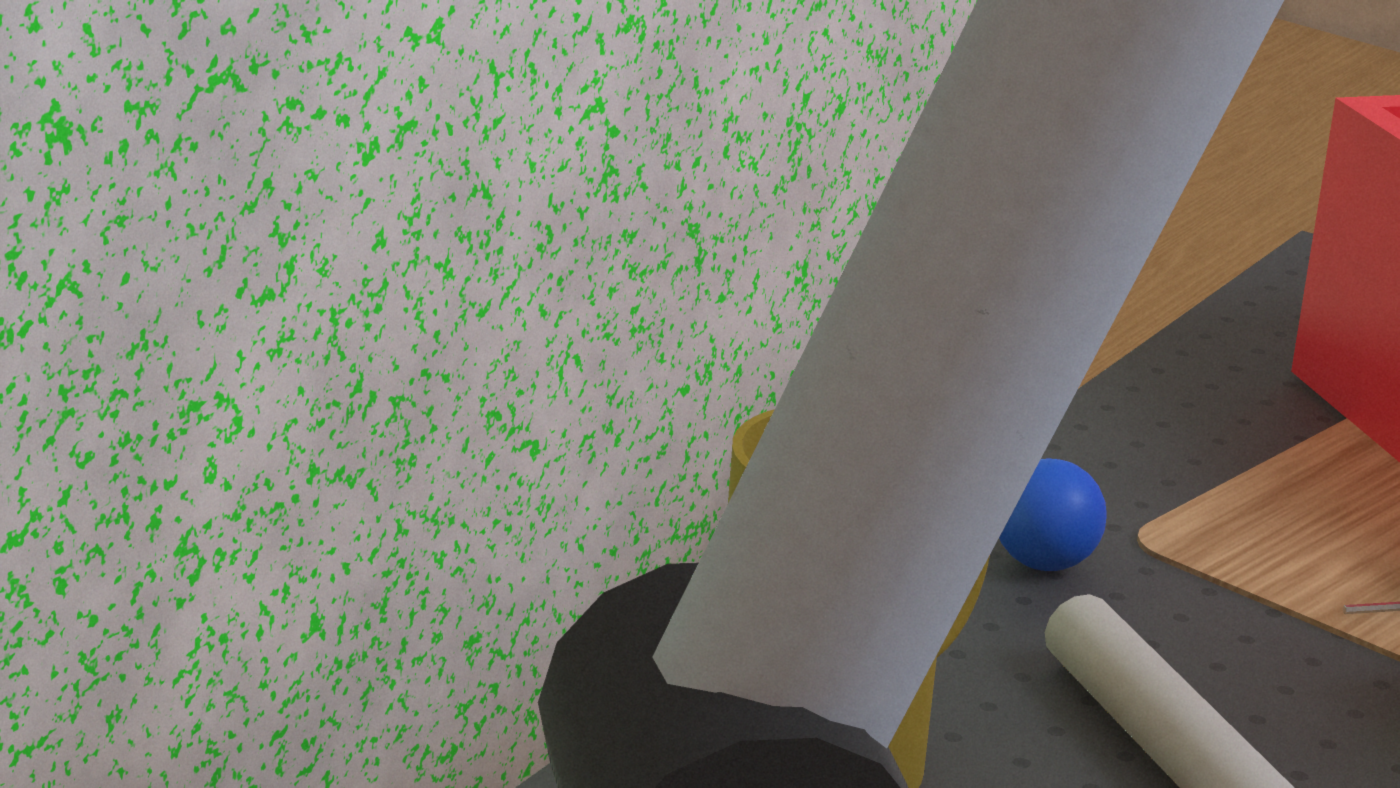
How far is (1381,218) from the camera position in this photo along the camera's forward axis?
1120 mm

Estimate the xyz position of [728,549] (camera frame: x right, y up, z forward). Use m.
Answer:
(0.006, -0.031, 0.564)

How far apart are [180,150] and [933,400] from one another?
468mm

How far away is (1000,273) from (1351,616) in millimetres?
510

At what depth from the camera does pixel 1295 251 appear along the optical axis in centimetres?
133.4

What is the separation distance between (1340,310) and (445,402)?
1.186 ft

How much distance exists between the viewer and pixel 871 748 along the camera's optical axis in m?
0.56

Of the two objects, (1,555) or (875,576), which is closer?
(875,576)

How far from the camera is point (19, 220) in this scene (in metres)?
0.89

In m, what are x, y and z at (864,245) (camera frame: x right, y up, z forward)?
(0.032, 0.028, 0.549)

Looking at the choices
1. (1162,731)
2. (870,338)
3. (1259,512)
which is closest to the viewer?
(870,338)

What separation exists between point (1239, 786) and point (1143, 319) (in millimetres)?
2532

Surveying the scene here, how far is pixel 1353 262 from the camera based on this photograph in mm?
1143

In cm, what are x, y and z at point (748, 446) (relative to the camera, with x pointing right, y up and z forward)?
(1.5, -1.6, 86.1)

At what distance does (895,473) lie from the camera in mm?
542

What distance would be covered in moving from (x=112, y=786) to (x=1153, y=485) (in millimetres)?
402

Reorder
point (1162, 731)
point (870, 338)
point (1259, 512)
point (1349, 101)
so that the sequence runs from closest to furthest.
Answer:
1. point (870, 338)
2. point (1162, 731)
3. point (1259, 512)
4. point (1349, 101)

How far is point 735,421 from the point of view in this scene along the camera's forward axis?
133.1 centimetres

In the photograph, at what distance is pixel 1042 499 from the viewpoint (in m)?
1.00

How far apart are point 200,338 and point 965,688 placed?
11.25 inches

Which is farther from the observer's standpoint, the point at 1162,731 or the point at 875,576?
the point at 1162,731

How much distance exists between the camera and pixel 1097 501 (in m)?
1.00
